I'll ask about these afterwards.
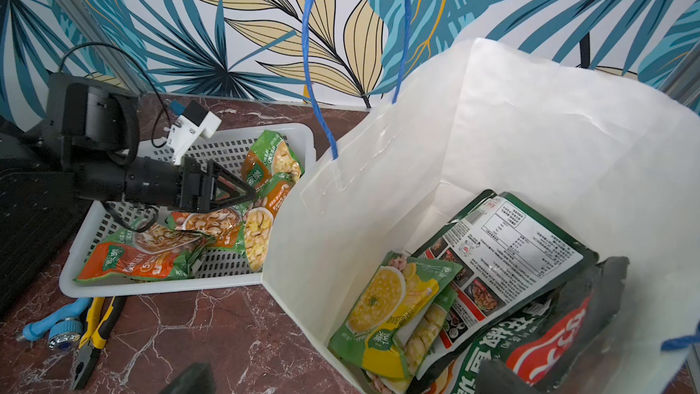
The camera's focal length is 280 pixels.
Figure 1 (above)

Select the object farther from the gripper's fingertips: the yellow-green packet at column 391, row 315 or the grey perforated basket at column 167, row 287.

the grey perforated basket

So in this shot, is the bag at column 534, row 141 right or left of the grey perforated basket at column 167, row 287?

right

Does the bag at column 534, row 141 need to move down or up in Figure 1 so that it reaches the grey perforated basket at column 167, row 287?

down

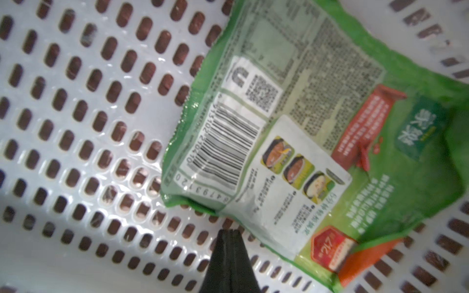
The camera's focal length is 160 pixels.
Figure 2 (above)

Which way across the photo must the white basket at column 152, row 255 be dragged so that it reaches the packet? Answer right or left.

right

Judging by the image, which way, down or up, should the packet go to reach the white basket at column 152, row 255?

down

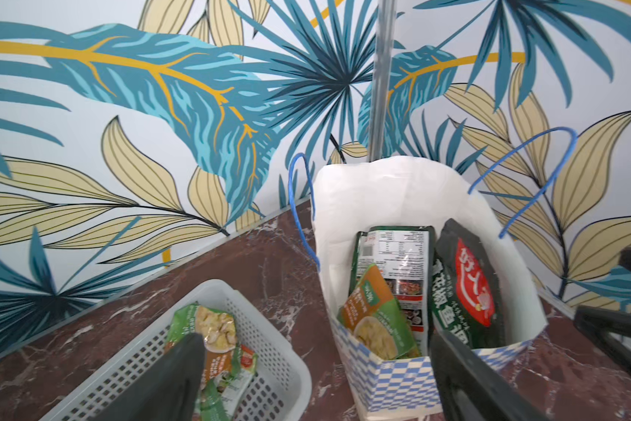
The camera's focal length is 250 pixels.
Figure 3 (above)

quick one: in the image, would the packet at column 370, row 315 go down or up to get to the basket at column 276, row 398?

down

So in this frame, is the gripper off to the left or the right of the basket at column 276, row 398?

right

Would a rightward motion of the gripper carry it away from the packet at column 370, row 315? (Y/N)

N

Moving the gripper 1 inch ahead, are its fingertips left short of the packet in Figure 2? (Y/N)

N

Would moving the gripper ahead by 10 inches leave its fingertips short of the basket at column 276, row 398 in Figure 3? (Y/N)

N

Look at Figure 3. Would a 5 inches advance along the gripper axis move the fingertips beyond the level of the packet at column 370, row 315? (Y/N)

N

